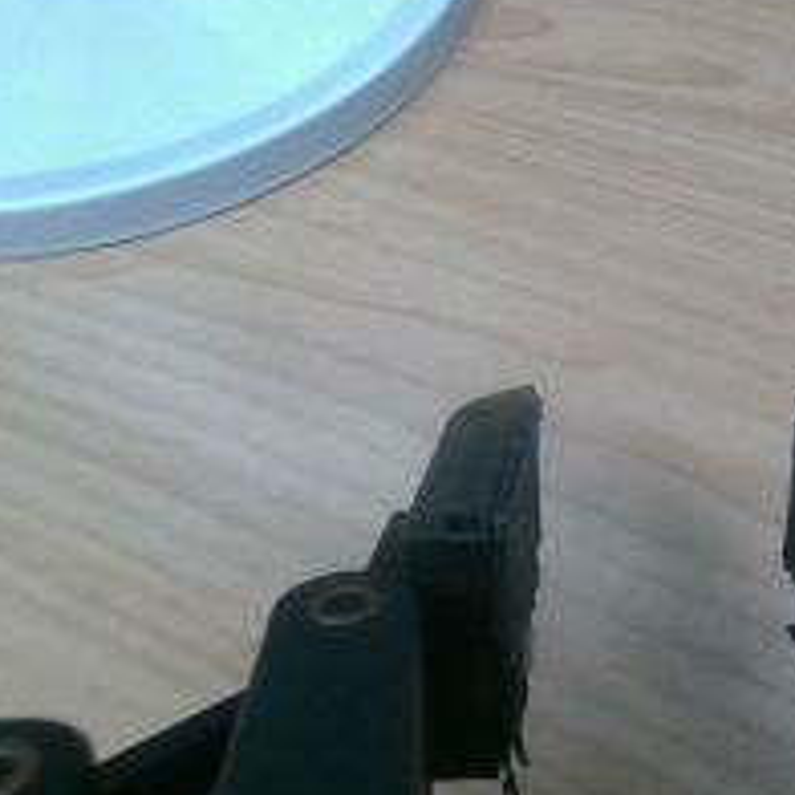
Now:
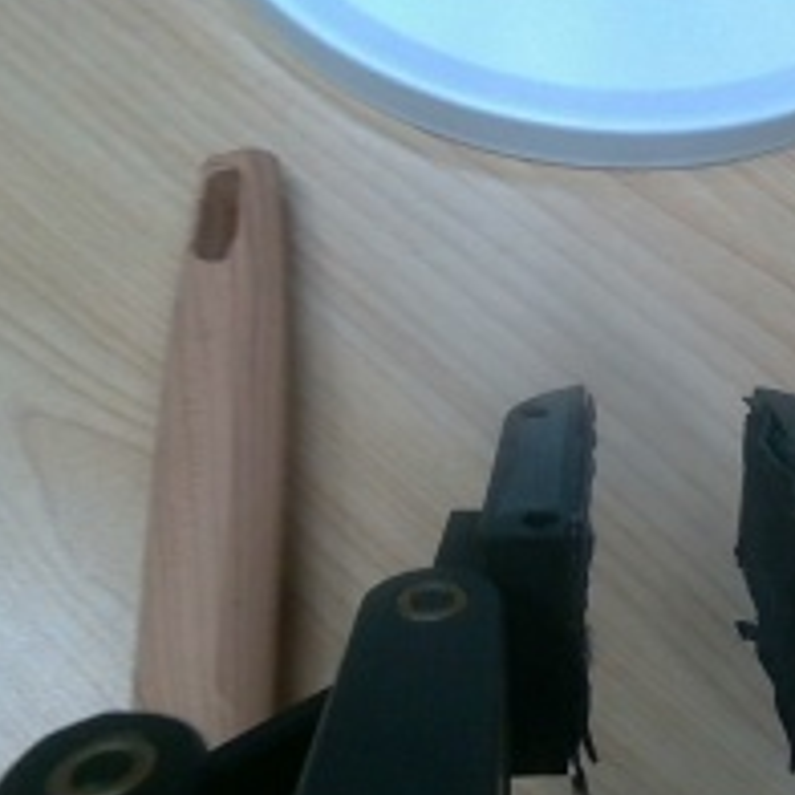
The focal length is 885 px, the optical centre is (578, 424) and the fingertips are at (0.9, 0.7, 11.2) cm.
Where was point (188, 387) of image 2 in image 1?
out of view
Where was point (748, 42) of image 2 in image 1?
[235, 84]
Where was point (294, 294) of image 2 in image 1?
out of view
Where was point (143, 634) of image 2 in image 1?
out of view
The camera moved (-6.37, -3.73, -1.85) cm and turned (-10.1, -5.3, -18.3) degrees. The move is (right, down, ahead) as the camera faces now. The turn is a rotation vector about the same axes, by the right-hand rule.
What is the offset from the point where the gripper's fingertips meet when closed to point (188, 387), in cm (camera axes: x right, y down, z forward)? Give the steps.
Match in image 1: out of view, so can't triangulate
Depth ≈ 15.3 cm
Right of the camera = (x - centre x) × depth / focal length = (188 - 578) × 15.3 / 885 = -6.7 cm
Down from the camera = (y - centre y) × depth / focal length = (387 - 424) × 15.3 / 885 = -0.6 cm
Offset = (right, down, depth) - fingertips = (-6.7, -0.6, 15.3) - (0.9, 0.7, 11.2) = (-7.6, -1.3, 4.1) cm
Between the fingers? no
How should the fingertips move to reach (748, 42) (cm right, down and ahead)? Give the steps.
Match in image 1: (235, 84)
Lens distortion: small
Corrected for the turn = (235, 84) rotated by (10.1, 5.3, 18.3) degrees = (453, -184)
Disparity in x = 453 - 748 = -295 px
Pixels from centre = 453 - 578 = -125 px
Depth = (focal length × move right - pixels from centre × move ahead) / disparity = (885 × (-6.37) - (-125) × (-1.85)) / (-295) = (-5637.45 - 231.25) / (-295) = -5868.7 / (-295) = 19.9 cm
Right of the camera = (x - centre x) × depth / focal length = (748 - 578) × 19.9 / 885 = 3.8 cm
Down from the camera = (y - centre y) × depth / focal length = (42 - 424) × 19.9 / 885 = -8.6 cm
Offset = (right, down, depth) - fingertips = (3.8, -8.6, 19.9) - (0.9, 0.7, 11.2) = (2.9, -9.3, 8.7) cm
Between the fingers? no
